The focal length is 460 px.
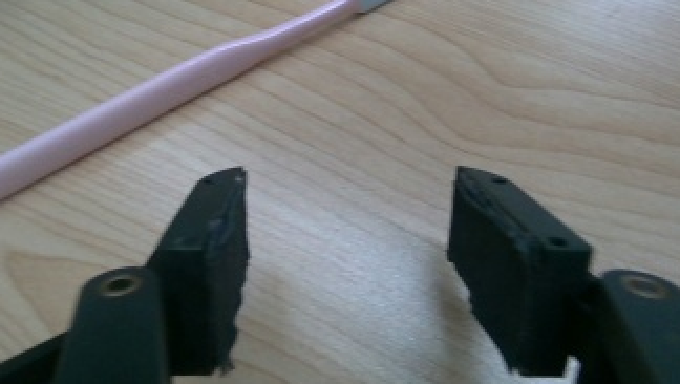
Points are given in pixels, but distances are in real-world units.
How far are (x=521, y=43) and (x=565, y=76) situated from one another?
1.9 centimetres

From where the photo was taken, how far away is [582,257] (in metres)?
0.070

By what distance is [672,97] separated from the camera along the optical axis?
5.62 inches

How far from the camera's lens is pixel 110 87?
157 millimetres

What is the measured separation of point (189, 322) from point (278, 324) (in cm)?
5.0

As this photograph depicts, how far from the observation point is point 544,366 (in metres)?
0.076

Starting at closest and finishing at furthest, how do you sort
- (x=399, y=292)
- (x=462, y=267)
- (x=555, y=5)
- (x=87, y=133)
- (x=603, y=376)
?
(x=603, y=376) → (x=462, y=267) → (x=399, y=292) → (x=87, y=133) → (x=555, y=5)

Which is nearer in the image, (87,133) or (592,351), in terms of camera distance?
(592,351)

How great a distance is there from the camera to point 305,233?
12.8 cm

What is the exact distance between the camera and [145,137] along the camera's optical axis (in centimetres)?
14.6

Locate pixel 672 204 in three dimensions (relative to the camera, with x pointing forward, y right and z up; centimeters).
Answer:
(12.7, 8.8, -0.3)

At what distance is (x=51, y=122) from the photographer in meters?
0.151

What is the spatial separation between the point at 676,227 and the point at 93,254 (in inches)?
6.27

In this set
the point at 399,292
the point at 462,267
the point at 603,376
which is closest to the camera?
the point at 603,376

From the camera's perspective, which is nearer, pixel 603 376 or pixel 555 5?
pixel 603 376

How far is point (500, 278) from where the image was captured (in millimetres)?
79

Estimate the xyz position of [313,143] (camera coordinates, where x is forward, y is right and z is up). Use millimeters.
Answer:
(141, -8, 15)

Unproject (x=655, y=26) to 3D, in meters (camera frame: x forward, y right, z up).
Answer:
(0.156, 0.105, 0.055)

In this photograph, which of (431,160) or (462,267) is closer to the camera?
(462,267)

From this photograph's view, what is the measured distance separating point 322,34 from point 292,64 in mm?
17

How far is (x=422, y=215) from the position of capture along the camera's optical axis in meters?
0.129

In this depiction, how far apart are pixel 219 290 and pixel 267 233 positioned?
0.186ft

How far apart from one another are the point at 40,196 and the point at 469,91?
14.0 centimetres
